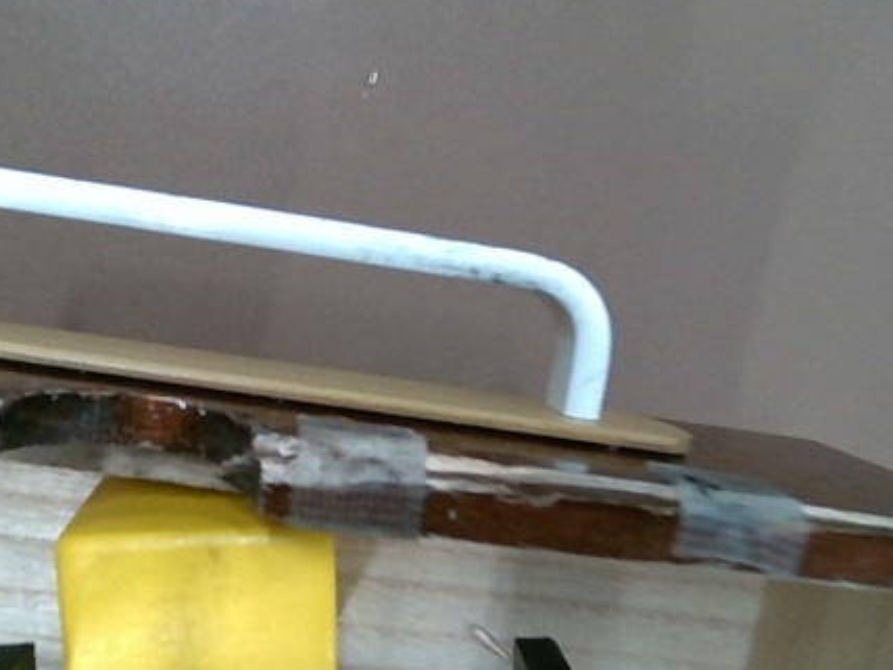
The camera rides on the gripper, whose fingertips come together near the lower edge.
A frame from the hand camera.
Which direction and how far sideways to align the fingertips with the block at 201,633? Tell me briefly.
About 0.011 meters to the left.
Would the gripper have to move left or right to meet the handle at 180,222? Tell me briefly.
Left for the handle at 180,222.
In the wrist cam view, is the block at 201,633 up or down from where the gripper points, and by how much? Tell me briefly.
Estimate: 0.017 meters up.
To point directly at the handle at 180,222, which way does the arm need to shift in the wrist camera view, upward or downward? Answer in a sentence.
Camera frame says up.
